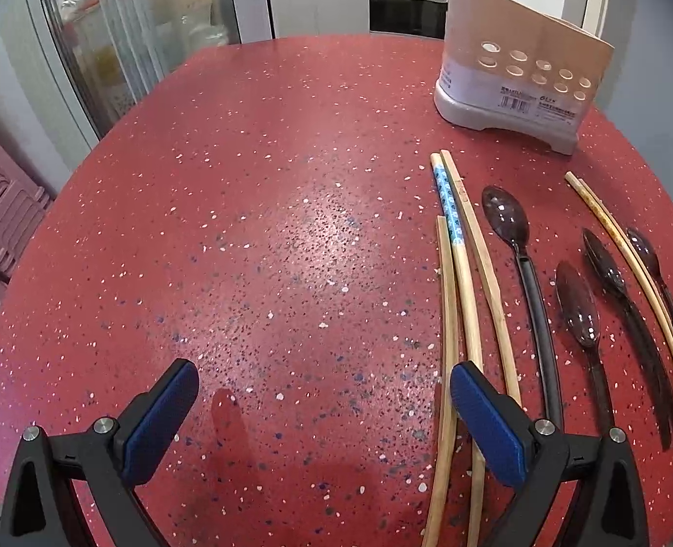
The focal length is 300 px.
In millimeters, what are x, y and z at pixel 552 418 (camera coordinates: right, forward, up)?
(102, 101, -67)

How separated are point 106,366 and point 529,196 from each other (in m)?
0.292

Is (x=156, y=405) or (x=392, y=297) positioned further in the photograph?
(x=392, y=297)

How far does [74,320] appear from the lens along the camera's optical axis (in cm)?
13.7

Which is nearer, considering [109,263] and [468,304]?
[468,304]

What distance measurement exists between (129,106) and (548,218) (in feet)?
3.124

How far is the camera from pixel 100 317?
139mm

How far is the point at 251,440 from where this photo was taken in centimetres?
10.8

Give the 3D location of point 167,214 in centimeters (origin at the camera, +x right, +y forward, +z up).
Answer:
(-11.6, 18.0, 4.1)

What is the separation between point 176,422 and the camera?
0.271 feet

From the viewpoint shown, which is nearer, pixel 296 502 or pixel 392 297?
pixel 296 502

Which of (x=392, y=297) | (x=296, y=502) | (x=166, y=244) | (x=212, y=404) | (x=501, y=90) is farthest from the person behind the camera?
(x=501, y=90)

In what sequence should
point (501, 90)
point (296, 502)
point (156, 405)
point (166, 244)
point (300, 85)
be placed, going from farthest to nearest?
1. point (300, 85)
2. point (501, 90)
3. point (166, 244)
4. point (296, 502)
5. point (156, 405)

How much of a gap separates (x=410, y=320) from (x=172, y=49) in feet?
2.658

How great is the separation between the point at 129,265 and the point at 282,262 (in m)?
0.103

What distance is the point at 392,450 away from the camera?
0.105m

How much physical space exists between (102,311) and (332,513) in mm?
166

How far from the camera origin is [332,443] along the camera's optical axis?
108mm

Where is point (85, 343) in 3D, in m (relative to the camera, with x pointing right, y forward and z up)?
(-0.150, 0.130, -0.042)

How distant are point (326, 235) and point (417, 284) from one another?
55mm

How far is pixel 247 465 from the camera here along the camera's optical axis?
4.02 inches

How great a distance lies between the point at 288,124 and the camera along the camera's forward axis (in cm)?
23.1

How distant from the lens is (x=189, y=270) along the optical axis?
155 mm
